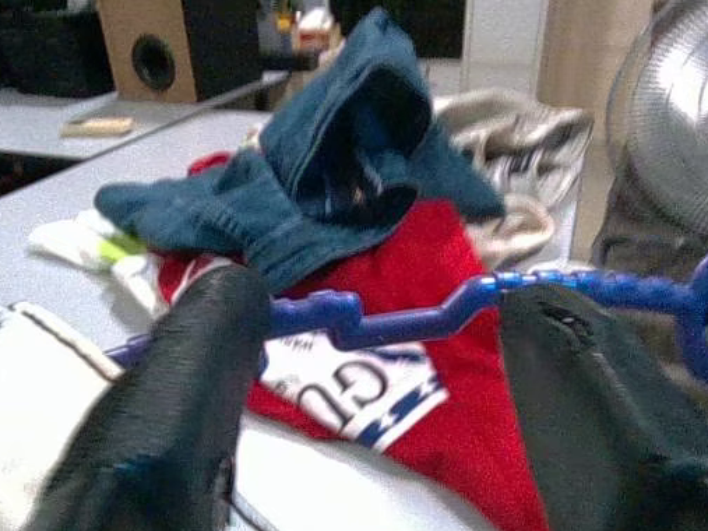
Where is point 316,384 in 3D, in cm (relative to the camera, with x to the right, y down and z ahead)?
(-2.4, 7.6, 35.9)

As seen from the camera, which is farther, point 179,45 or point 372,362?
point 179,45

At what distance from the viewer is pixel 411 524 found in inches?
11.75

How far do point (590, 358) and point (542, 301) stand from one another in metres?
0.017

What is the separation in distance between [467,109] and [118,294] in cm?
45.8

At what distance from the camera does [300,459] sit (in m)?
0.336

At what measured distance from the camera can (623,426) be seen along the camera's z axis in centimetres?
6.4

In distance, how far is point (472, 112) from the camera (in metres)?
0.700

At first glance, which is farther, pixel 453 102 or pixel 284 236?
pixel 453 102

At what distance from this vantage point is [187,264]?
1.435ft

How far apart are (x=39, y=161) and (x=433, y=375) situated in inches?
31.94

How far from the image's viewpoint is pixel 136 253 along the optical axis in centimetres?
50.0

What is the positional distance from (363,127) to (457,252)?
0.375 feet

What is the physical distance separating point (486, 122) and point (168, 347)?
67.4 centimetres

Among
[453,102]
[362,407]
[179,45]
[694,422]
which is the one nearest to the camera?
[694,422]

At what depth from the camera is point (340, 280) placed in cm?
39.6

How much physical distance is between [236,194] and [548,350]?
1.174 feet

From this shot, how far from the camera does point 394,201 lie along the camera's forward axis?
0.412 metres

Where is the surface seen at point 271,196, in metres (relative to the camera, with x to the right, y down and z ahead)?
(-0.060, -0.050, 0.405)

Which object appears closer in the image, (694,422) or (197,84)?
(694,422)

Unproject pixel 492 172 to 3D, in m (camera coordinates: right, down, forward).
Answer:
(0.147, -0.099, 0.612)

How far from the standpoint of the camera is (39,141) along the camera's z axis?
3.079ft

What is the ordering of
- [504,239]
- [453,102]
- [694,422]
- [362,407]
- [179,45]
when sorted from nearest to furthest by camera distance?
[694,422], [362,407], [504,239], [453,102], [179,45]
